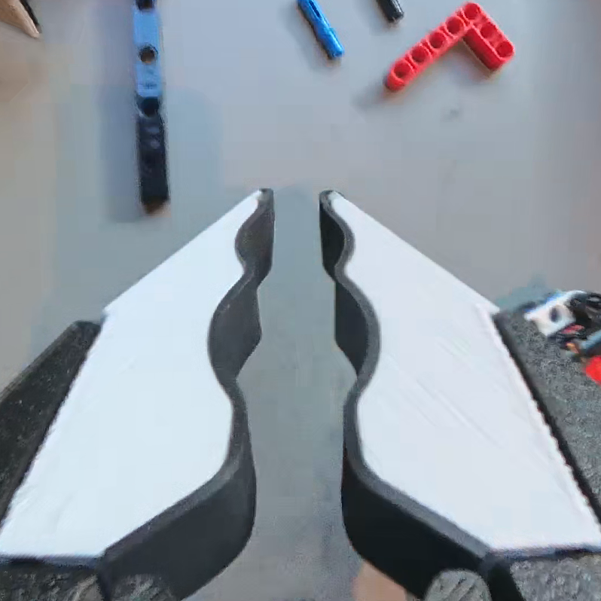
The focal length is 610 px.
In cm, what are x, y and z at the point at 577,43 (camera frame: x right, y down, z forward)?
(9.6, -9.1, 20.4)

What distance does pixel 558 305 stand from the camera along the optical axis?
0.590 feet

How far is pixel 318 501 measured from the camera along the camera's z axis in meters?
0.186

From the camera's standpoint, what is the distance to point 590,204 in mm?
203

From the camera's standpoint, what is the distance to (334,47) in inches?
7.36

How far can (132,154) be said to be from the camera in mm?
182

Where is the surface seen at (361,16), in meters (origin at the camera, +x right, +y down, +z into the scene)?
(0.020, -0.095, 0.194)

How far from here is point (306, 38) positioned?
191 mm

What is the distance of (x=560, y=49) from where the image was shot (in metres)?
0.203

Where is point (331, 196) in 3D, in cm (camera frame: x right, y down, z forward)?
(0.7, -2.6, 14.2)

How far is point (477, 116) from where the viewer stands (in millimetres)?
198

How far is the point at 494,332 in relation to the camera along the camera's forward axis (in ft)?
0.308
